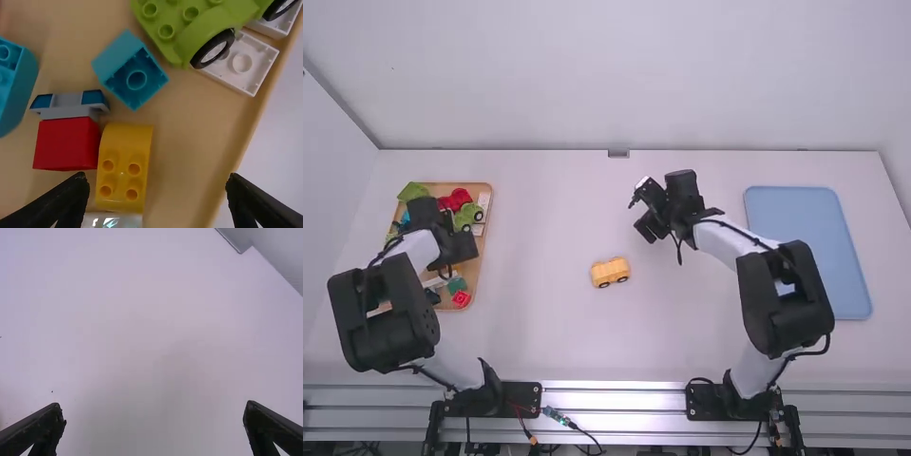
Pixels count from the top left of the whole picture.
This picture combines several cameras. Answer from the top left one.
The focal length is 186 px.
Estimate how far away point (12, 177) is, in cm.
14.2
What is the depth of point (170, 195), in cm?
13.6
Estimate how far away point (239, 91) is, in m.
0.121
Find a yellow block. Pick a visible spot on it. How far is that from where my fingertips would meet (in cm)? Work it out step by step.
Where the fingertips would meet: at (156, 183), depth ≈ 9.5 cm
Yellow block: at (124, 176), depth ≈ 11.5 cm
Ahead = object depth − fingertip depth = 11.5 − 9.5 = 2.0 cm
Right of the fingertips ≈ -2.0 cm
Down from the fingertips ≈ 0.3 cm
Distance = √(ahead² + right² + down²) = √(2.0² + (-2.0)² + 0.3²) = 2.8 cm
